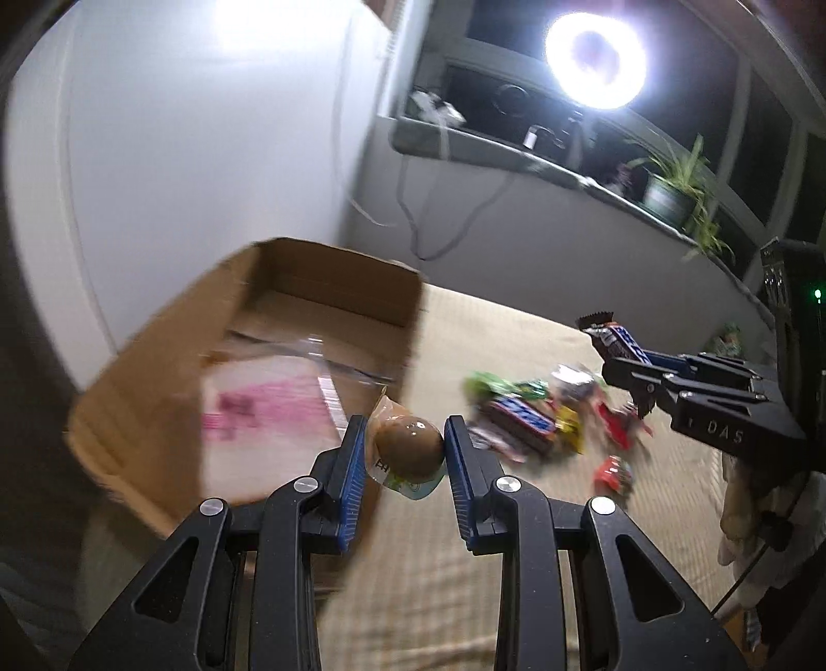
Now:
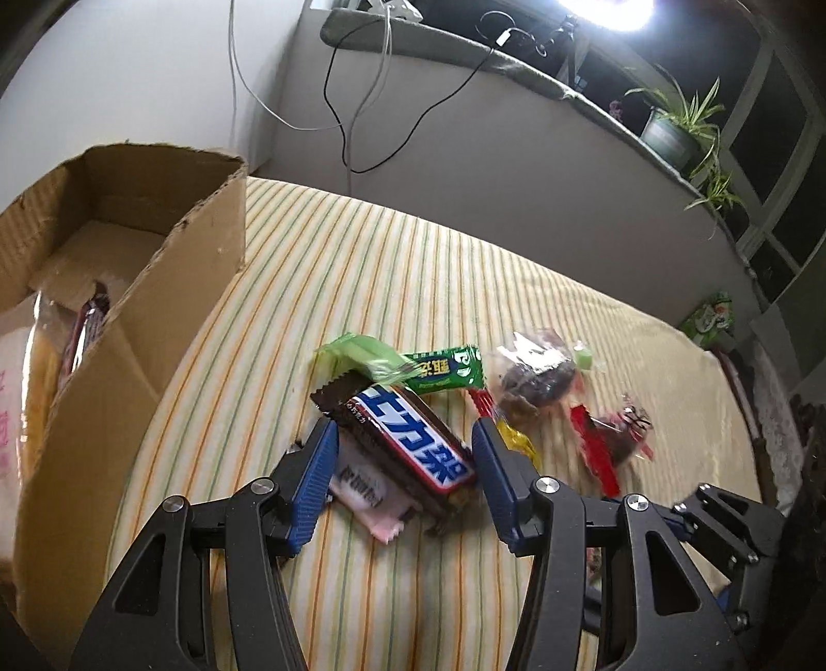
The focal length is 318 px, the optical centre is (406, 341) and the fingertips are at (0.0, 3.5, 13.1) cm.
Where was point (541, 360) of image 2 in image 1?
[576, 378]
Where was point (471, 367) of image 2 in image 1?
[542, 389]
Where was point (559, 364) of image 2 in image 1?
[589, 381]
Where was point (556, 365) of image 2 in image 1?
[587, 382]
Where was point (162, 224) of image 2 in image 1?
[339, 302]
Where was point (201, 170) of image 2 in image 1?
[382, 273]
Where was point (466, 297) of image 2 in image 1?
[532, 352]
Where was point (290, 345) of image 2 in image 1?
[446, 377]
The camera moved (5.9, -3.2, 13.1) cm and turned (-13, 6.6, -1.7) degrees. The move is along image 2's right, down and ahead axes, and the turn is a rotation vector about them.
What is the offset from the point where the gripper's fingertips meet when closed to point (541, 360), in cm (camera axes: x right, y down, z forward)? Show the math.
In image 1: (576, 378)
Lens distortion: too large to triangulate
Estimated depth: about 14.9 cm
Right of the camera: about 6.8 cm
Down from the camera: about 0.9 cm
From the fingertips = (right, down, depth) - fingertips = (6.8, 0.9, 14.9) - (0.0, 3.5, 13.1) = (6.8, -2.6, 1.8) cm
Between the fingers? no
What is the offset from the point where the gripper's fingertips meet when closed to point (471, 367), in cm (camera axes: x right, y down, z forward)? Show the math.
In image 1: (542, 389)
Lens distortion: too large to triangulate
Estimated depth: about 14.4 cm
Right of the camera = (x - centre x) * depth / focal length = (471 - 406) * 14.4 / 318 = 2.9 cm
Down from the camera = (y - centre y) * depth / focal length = (367 - 341) * 14.4 / 318 = 1.2 cm
From the fingertips = (right, down, depth) - fingertips = (2.9, 1.2, 14.4) - (0.0, 3.5, 13.1) = (2.9, -2.3, 1.3) cm
Between the fingers? no
